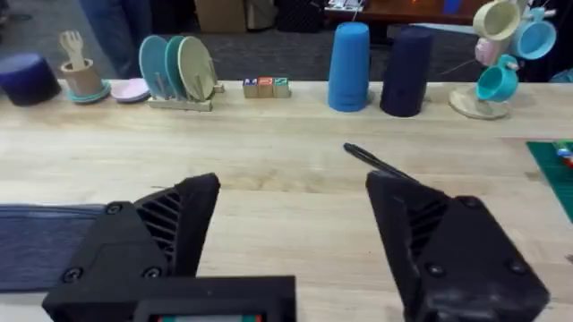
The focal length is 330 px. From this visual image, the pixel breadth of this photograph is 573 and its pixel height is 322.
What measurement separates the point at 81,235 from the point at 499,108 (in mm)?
650

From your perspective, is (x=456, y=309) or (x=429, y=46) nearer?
(x=456, y=309)

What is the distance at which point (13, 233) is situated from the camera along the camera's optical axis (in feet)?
1.107

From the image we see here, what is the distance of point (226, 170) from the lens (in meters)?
0.500

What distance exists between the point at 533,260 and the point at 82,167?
62.9 cm

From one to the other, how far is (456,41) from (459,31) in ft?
0.623

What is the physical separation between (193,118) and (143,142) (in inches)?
3.85

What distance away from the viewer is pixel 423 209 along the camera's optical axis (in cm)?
14.1

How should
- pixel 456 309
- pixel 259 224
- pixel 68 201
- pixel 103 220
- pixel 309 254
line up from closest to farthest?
1. pixel 456 309
2. pixel 103 220
3. pixel 309 254
4. pixel 259 224
5. pixel 68 201

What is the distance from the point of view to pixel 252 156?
522 mm

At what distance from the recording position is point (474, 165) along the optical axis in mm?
486

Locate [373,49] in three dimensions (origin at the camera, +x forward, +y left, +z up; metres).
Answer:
(2.643, -0.673, 0.863)

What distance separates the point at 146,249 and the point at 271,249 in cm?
29.0

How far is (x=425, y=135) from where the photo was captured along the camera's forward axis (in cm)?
54.4

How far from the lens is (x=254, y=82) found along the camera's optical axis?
0.640 metres

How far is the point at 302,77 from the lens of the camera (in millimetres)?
2466

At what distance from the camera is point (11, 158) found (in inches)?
21.33

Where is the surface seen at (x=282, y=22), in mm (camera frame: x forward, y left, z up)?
(3112, 75, 1272)

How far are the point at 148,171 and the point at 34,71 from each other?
1.203ft

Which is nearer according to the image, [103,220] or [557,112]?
[103,220]

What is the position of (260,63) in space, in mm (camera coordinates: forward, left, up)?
(2661, 246, 752)

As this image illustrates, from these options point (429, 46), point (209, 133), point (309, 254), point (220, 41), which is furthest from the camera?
point (220, 41)

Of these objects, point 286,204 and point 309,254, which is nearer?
point 309,254
